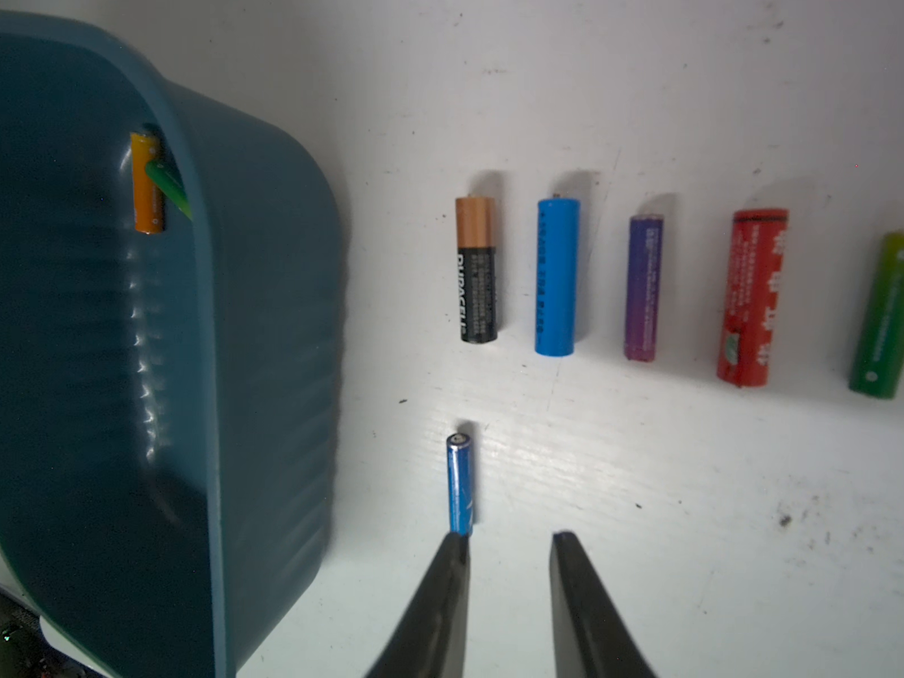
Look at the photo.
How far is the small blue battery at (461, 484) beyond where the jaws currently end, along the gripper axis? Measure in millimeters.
54 mm.
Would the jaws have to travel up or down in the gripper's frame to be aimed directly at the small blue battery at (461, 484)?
Down.
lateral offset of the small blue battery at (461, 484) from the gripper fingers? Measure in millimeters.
17 mm left.
